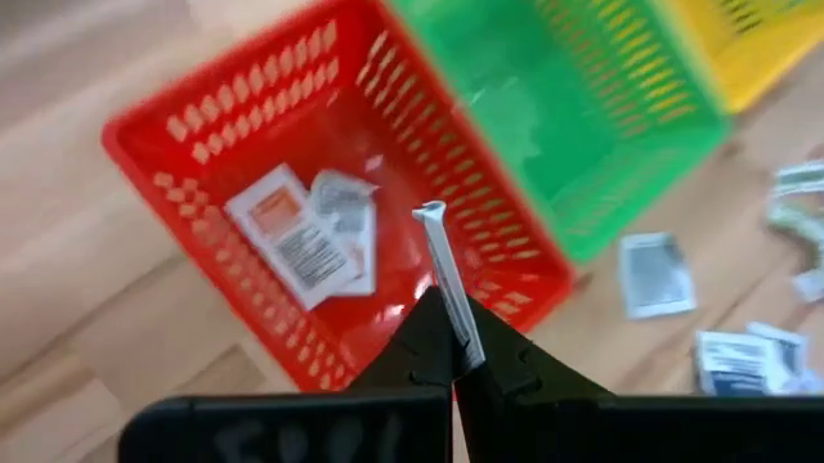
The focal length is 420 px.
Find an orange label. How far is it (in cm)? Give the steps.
Location: (276, 211)
Endpoints: (258, 227), (295, 198)
Span in pixels = √((295 - 258)² + (227 - 198)²) = 47 px
Real span ≈ 2.1 cm
Distance from the camera = focal length × real span / span in pixels = 420 × 2.1 / 47 = 18.8 cm
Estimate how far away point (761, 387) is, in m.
0.255
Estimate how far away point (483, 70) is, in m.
0.228
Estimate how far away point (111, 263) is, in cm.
18.3
